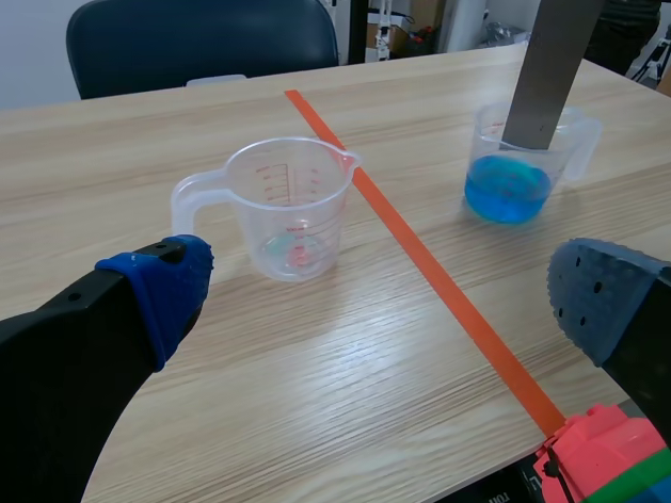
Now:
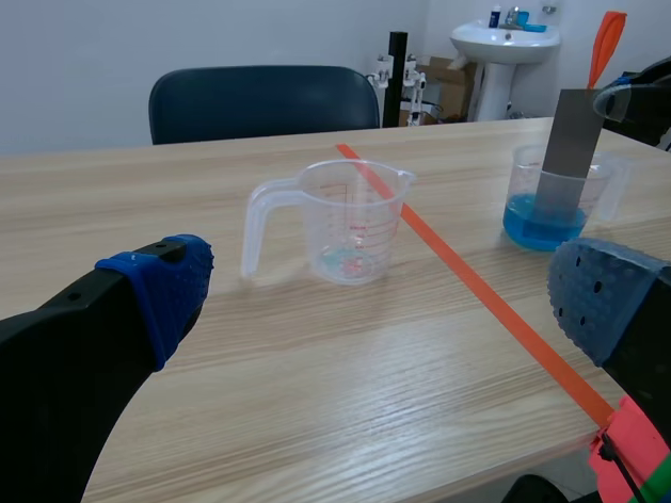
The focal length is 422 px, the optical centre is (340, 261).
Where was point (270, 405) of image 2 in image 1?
[206, 439]
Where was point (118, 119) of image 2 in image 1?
[39, 56]
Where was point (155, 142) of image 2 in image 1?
[81, 95]
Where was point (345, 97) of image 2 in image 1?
[296, 27]
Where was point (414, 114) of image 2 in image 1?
[383, 29]
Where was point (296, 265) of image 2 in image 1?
[237, 257]
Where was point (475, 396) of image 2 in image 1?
[423, 411]
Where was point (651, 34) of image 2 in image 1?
out of view
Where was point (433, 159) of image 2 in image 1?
[393, 106]
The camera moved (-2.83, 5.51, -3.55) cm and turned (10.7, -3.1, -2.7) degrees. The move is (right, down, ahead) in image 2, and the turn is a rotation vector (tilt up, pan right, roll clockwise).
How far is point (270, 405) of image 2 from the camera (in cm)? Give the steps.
Same point in image 1: (206, 439)
Lens distortion: small
With the camera's turn undone = (206, 439) rotated by (-10.7, 3.1, 2.7) degrees = (208, 530)
Disparity in y = 530 - 405 = 125 px
Pixels from centre = 530 - 261 = 269 px
Depth = (focal length * move down - pixels from centre * move ahead) / disparity = (422 * 5.51 - 269 * (-3.55)) / 125 = (2325.22 - (-954.95)) / 125 = 3280.17 / 125 = 26.2 cm
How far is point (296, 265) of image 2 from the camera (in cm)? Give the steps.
Same point in image 1: (237, 257)
Lens distortion: small
With the camera's turn undone = (237, 257) rotated by (-10.7, 3.1, 2.7) degrees = (258, 332)
Disparity in y = 332 - 265 = 67 px
Pixels from centre = 332 - 261 = 71 px
Depth = (focal length * move down - pixels from centre * move ahead) / disparity = (422 * 5.51 - 71 * (-3.55)) / 67 = (2325.22 - (-252.05)) / 67 = 2577.27 / 67 = 38.5 cm
